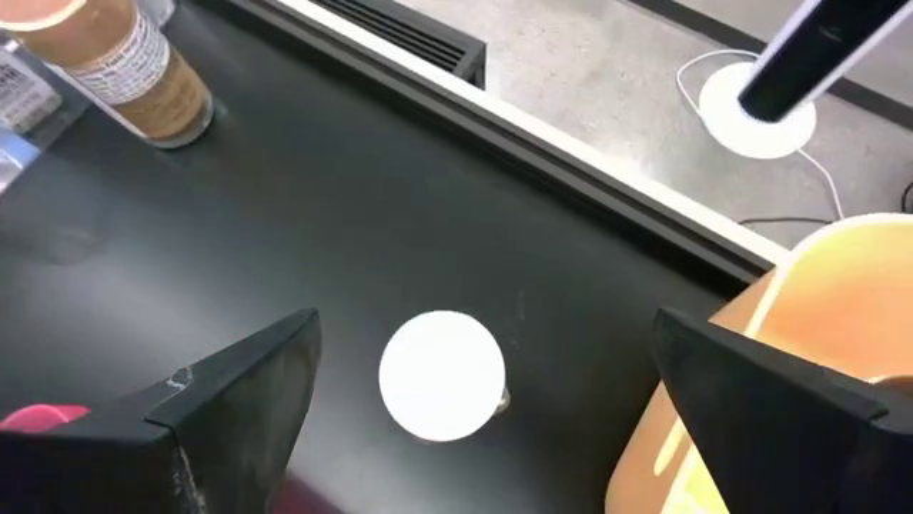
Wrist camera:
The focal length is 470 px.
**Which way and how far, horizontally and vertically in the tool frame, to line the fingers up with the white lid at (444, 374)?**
0.014 m to the left; 0.045 m down

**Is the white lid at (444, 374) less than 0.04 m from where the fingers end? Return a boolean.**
False

